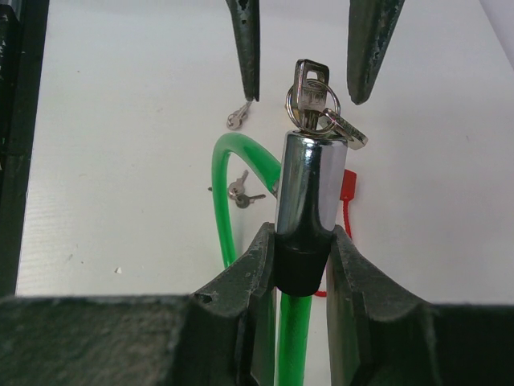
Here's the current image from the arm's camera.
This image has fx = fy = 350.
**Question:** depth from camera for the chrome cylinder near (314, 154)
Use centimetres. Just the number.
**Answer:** 11.0

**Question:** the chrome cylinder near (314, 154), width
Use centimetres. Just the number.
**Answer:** 2.1

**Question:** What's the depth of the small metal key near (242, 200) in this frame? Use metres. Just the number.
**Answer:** 0.354

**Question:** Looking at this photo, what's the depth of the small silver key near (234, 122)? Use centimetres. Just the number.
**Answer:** 38.5

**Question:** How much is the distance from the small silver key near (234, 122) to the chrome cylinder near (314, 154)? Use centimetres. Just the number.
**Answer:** 29.6

